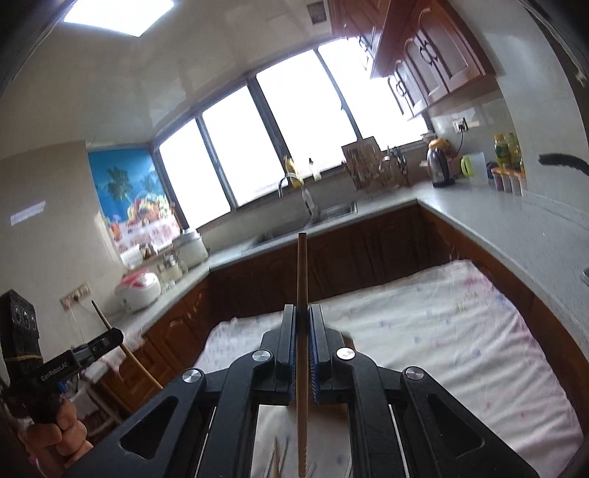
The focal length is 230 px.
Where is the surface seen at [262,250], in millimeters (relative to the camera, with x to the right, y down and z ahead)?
(-222, -9, 1375)

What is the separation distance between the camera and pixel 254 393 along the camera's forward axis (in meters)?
0.06

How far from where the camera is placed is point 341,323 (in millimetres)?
500

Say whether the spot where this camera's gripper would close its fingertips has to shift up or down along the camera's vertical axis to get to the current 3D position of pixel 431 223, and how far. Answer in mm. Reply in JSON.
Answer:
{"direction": "up", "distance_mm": 173}

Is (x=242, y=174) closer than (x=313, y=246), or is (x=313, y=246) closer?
(x=313, y=246)

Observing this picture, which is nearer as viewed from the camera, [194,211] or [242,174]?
[242,174]

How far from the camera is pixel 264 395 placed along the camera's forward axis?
2.52 inches

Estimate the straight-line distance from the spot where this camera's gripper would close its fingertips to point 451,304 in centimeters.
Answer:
41.2

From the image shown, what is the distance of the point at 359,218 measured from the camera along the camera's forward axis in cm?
119.9

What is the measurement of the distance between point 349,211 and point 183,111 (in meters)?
1.86

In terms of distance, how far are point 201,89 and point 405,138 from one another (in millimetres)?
1802

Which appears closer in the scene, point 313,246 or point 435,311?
point 435,311

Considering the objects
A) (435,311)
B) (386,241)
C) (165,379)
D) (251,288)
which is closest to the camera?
(435,311)

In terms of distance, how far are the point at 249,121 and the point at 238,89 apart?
364mm

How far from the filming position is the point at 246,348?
55.2cm

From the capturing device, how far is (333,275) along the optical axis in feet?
4.47

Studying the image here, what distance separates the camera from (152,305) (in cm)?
114.3

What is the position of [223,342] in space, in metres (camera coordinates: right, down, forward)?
(-0.224, 0.270, 0.612)

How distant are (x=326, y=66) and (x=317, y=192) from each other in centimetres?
114.0

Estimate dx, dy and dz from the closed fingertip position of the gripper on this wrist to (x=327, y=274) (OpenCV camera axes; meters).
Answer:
(0.172, 0.105, 1.240)

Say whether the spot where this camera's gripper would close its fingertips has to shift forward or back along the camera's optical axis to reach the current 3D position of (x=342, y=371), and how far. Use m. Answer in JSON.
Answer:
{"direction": "back", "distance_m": 0.057}

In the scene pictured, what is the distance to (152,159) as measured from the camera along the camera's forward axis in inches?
75.97

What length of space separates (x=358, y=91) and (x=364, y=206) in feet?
3.48

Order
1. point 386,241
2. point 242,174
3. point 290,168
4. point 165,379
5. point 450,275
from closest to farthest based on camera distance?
point 450,275 < point 165,379 < point 386,241 < point 290,168 < point 242,174

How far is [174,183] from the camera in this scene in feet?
6.81

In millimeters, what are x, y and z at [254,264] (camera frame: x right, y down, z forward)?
(-282, 82, 1423)

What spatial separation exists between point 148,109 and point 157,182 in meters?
0.83
